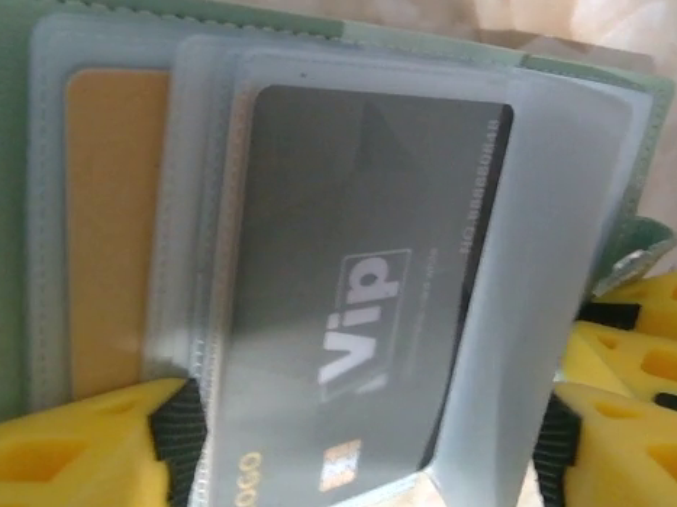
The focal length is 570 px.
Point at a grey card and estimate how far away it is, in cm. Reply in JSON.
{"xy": [355, 312], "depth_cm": 10.8}
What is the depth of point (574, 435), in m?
0.077
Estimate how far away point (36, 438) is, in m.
0.070
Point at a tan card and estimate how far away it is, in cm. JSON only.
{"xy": [115, 238], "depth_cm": 8.0}
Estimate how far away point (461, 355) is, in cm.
13.3
